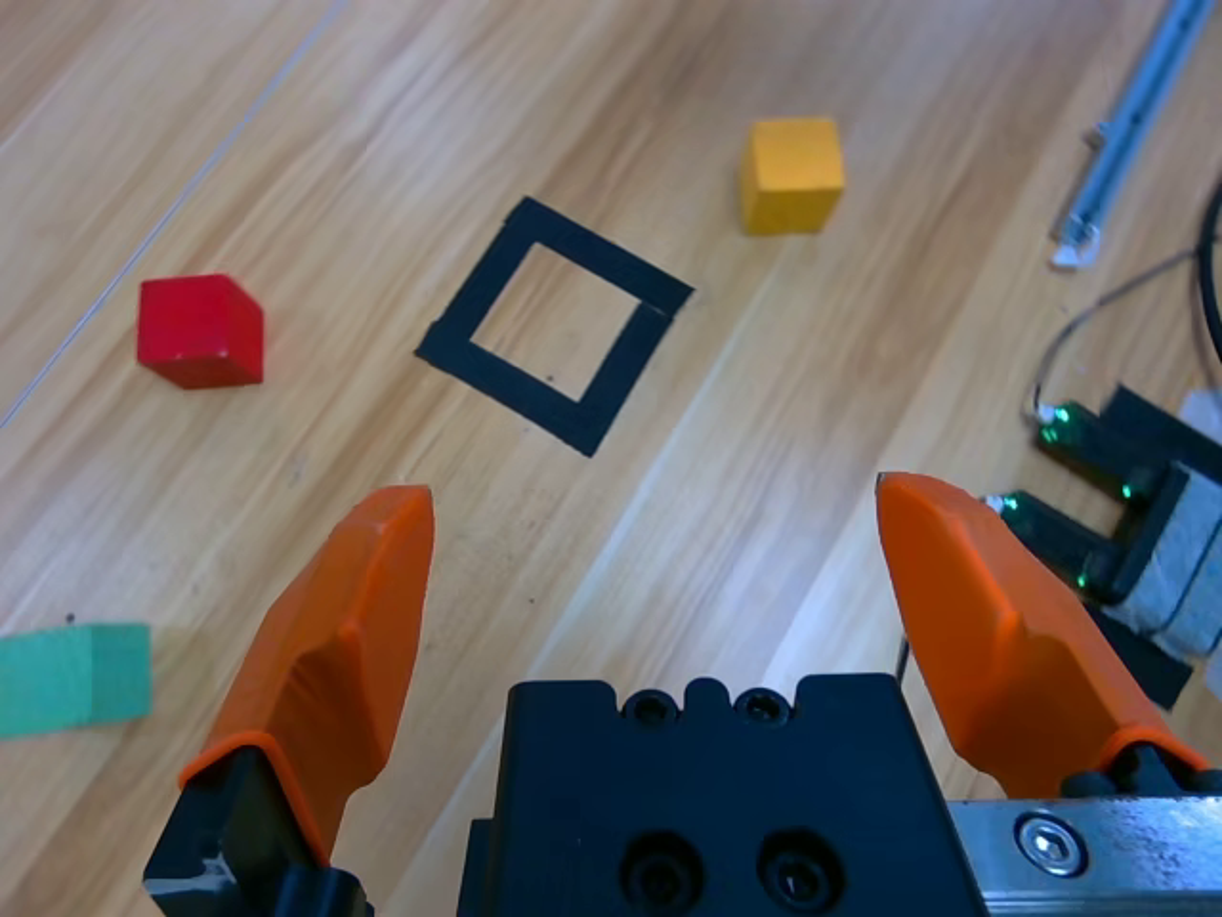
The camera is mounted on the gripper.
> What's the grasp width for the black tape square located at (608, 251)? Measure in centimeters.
10.1 centimeters
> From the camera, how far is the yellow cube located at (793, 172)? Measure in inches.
13.7 inches
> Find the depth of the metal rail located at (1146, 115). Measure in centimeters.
38.7 centimeters
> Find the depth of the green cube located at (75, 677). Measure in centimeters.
30.0 centimeters
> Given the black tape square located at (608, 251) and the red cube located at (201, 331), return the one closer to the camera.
the red cube
